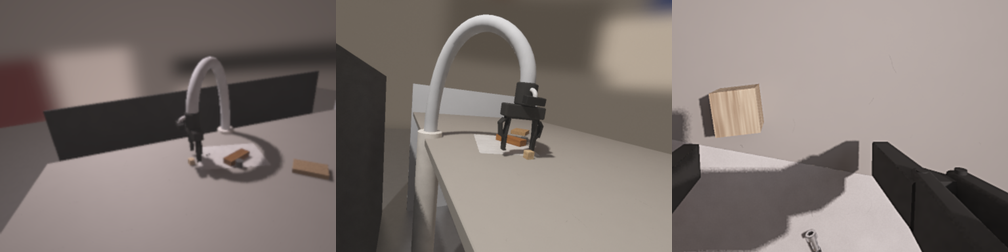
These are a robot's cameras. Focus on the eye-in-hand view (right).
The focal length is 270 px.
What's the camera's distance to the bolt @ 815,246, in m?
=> 0.188 m
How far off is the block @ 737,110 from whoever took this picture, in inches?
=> 5.5 in
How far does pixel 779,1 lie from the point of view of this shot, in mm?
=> 152 mm
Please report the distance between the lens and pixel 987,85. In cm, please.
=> 19.1 cm
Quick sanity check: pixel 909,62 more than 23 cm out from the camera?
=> Nope
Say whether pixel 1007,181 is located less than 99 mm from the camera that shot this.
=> Nope
